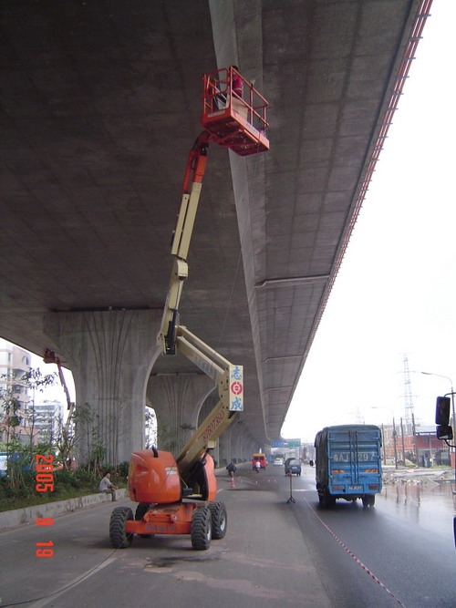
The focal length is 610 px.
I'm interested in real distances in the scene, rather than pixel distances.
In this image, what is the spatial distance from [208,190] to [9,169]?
5.10 m

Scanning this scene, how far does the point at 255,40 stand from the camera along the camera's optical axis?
42.2 feet

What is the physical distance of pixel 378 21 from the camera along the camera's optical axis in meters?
12.9

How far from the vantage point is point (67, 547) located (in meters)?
11.5

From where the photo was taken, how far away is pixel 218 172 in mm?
15703

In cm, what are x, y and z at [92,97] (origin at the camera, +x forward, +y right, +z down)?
(1252, -277, -421)

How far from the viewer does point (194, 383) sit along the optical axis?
5106 centimetres

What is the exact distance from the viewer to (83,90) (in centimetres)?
1226

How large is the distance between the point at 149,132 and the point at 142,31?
3.21 m

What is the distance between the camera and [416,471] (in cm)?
5412

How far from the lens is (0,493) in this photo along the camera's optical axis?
54.7 feet

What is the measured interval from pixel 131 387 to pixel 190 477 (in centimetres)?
1710

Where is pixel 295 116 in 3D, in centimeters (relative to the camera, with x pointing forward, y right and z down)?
(1548, 172, -475)

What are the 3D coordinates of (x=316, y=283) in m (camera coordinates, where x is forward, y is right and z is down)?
(30.44, 4.42, -1.00)

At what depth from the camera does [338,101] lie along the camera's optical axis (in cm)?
1509

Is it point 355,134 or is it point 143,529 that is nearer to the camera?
point 143,529

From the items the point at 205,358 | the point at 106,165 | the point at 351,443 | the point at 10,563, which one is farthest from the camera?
the point at 351,443

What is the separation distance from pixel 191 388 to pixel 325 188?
110ft

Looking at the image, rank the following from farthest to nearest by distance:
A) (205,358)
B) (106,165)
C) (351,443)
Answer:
(351,443), (106,165), (205,358)

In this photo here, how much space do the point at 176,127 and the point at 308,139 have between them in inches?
177

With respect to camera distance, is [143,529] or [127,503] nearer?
[143,529]

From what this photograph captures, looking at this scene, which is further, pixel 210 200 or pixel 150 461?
pixel 210 200

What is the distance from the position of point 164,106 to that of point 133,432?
62.3ft
